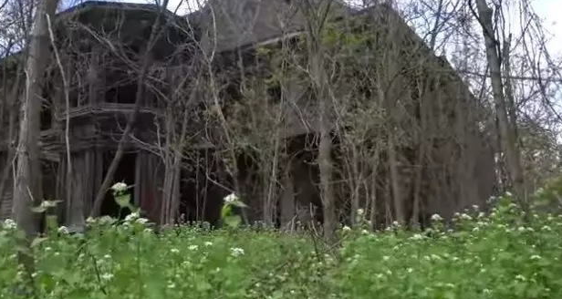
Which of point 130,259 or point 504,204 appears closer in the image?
point 130,259

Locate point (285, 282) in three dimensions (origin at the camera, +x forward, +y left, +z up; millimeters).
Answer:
(5682, -27, -989)

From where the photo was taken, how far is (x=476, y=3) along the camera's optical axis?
8490 millimetres

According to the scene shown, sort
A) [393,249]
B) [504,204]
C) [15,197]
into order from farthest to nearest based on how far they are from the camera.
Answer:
[504,204] > [393,249] > [15,197]

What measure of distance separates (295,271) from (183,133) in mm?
9061

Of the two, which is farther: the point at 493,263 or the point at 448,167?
the point at 448,167

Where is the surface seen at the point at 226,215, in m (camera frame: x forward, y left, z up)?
(3.26, 0.24, -0.29)

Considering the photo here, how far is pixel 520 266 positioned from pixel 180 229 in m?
7.47

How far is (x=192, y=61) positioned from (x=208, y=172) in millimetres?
2758

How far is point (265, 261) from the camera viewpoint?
698cm

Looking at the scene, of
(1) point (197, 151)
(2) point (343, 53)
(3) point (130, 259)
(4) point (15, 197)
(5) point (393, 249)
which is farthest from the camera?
(1) point (197, 151)

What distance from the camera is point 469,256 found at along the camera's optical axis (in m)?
4.84

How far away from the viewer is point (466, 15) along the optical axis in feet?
28.5

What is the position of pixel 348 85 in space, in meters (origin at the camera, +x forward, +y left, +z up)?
(13.91, -1.24, 1.18)

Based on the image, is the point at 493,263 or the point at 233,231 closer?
the point at 493,263

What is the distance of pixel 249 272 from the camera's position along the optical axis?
219 inches

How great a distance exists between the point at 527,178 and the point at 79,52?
30.5 ft

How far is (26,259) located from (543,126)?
12660 mm

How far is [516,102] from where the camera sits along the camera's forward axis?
11771 mm

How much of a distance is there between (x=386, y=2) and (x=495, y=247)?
884cm

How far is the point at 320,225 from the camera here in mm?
11160

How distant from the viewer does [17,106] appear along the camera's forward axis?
46.8 ft

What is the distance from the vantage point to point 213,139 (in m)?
15.7
